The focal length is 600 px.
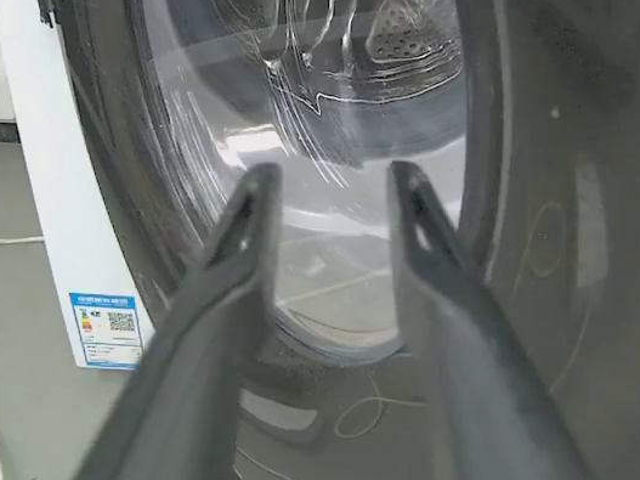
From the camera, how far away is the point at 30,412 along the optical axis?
706 mm

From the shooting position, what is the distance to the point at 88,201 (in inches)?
22.31

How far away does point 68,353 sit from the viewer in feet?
2.530

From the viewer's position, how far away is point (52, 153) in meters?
0.539

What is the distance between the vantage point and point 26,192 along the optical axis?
1.053 meters

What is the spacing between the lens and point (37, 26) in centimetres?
46.2

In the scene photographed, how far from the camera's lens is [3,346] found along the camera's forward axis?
30.71 inches
